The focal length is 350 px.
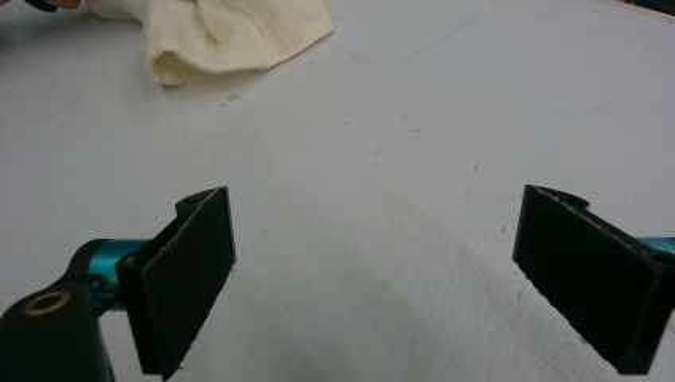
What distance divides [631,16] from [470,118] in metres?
0.24

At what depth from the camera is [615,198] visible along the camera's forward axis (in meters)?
0.18

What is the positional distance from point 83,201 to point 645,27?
44.9 centimetres

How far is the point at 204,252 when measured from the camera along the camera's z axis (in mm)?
83

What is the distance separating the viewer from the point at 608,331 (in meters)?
0.07

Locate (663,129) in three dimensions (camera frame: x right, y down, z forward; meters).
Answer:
(0.204, -0.038, 0.216)

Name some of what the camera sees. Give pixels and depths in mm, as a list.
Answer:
- cloth (231, 27): 254 mm

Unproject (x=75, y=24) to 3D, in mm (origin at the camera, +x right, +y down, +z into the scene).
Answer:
(-238, -151, 313)

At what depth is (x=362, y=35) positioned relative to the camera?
0.970 feet

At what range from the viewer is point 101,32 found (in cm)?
30.2

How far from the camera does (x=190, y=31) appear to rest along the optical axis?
257mm

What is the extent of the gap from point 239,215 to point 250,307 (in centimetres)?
4.9

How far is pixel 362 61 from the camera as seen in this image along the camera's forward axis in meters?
0.27

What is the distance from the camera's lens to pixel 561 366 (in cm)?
12.9

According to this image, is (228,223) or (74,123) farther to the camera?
(74,123)

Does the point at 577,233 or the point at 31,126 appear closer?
the point at 577,233

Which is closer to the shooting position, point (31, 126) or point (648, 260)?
point (648, 260)

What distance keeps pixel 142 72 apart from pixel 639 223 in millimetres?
328
